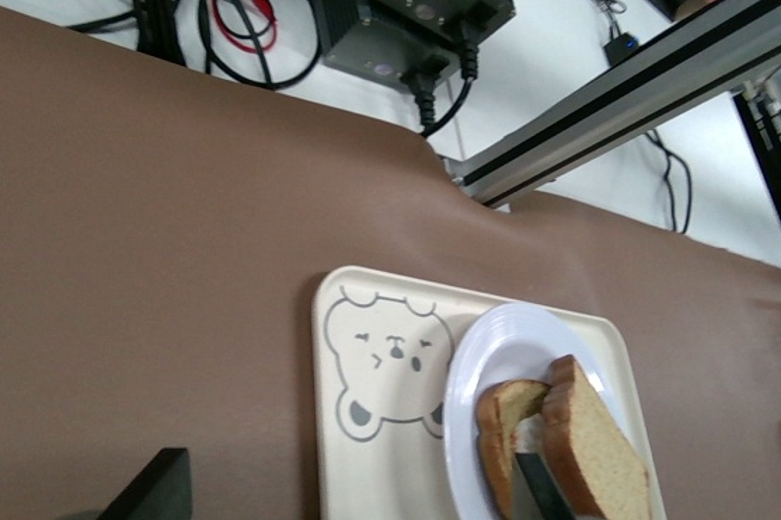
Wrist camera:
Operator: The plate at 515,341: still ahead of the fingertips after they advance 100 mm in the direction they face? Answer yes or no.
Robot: Yes.
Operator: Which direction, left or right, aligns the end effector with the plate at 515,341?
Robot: right
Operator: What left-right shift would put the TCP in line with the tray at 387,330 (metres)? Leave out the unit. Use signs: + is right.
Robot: +0.010
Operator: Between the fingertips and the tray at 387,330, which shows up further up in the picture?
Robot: The tray at 387,330.
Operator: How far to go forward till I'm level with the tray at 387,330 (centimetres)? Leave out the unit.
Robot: 21.7
